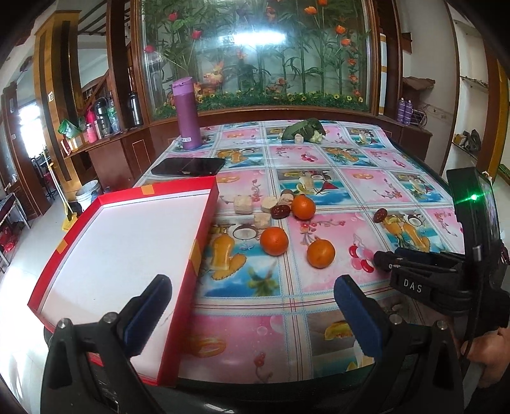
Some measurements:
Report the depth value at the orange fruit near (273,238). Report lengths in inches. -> That's 8.4 inches.
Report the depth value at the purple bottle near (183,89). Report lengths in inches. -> That's 16.9 inches.
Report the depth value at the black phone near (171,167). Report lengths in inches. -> That's 16.5 inches.
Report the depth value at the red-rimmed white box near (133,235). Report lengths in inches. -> That's 10.0 inches.
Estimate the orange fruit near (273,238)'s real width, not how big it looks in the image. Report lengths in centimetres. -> I'd put it at 3.0 centimetres.
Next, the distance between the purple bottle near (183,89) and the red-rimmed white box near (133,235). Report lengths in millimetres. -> roughly 419 millimetres
